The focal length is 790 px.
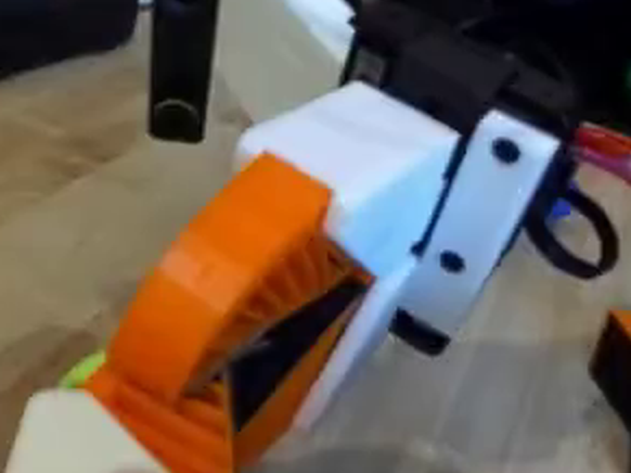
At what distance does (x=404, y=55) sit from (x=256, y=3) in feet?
0.297

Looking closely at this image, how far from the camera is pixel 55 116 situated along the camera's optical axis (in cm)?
60.2

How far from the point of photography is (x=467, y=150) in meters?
0.204

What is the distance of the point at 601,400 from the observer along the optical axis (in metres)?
0.489

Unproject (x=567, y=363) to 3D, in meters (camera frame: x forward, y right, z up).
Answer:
(0.513, 0.158, -0.081)

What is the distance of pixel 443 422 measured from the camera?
1.411ft

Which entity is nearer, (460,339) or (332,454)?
(332,454)

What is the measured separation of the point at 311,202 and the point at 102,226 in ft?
1.176

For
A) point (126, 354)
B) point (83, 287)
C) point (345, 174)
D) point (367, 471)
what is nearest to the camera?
point (126, 354)

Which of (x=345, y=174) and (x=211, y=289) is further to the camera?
(x=345, y=174)

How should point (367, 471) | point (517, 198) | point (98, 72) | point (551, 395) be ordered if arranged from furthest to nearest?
point (98, 72) > point (551, 395) > point (367, 471) > point (517, 198)

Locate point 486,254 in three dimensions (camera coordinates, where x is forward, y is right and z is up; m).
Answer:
(0.220, 0.046, -0.005)

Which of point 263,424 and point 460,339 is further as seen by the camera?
point 460,339

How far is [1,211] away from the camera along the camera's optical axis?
476 mm

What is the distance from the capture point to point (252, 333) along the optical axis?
0.500 feet

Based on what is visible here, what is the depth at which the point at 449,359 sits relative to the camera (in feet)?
1.577

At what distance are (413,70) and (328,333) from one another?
71mm

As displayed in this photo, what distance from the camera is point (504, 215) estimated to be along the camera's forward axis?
0.211 m

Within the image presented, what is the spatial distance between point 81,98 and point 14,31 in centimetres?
7.2

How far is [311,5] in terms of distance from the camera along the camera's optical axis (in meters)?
0.260

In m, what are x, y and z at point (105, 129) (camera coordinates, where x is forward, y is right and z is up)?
(0.607, -0.164, 0.083)

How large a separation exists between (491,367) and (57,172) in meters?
0.313

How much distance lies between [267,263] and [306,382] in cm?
9.0
